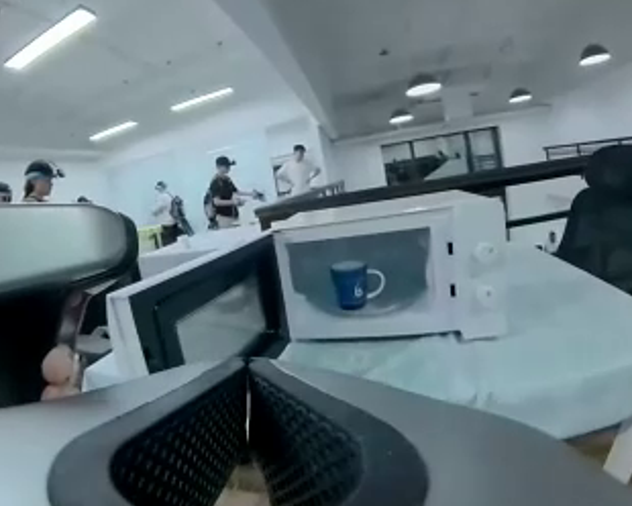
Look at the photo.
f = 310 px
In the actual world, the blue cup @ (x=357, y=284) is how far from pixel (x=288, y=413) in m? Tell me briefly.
Around 0.554 metres, point to point.
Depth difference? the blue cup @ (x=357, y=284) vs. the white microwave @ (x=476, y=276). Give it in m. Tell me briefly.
It's 0.114 metres deeper.
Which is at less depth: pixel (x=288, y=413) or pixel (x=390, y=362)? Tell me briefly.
Pixel (x=288, y=413) is closest.
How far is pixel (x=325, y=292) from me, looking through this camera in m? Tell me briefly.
Looks like 0.672 metres.
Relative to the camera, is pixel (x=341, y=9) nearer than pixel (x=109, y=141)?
Yes
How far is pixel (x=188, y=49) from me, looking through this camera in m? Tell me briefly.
Its depth is about 3.711 metres.
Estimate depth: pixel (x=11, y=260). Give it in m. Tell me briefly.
It's 0.068 metres away.
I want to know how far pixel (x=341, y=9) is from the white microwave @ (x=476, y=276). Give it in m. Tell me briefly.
Best guess: 3.996 metres.
